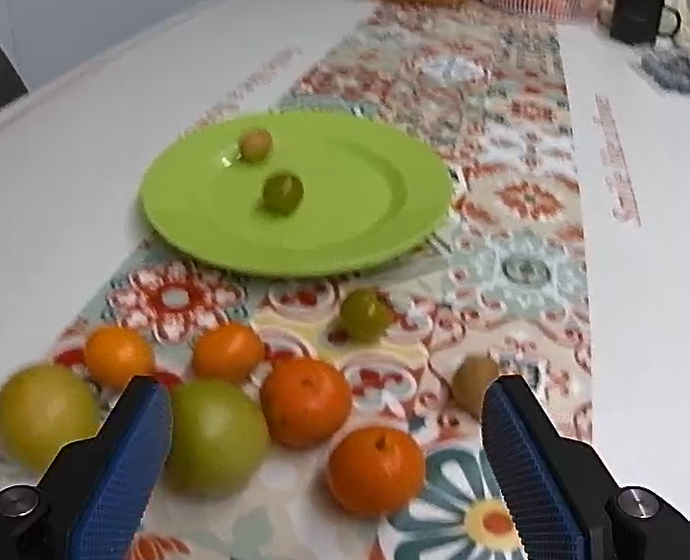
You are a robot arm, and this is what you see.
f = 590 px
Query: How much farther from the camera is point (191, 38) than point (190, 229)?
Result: Approximately 370 mm.
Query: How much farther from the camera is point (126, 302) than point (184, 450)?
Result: Approximately 116 mm.
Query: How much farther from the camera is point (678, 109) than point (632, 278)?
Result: Approximately 250 mm.
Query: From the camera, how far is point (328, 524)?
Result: Roughly 238 mm from the viewpoint.
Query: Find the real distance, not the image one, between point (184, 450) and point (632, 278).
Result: It comes to 305 mm.
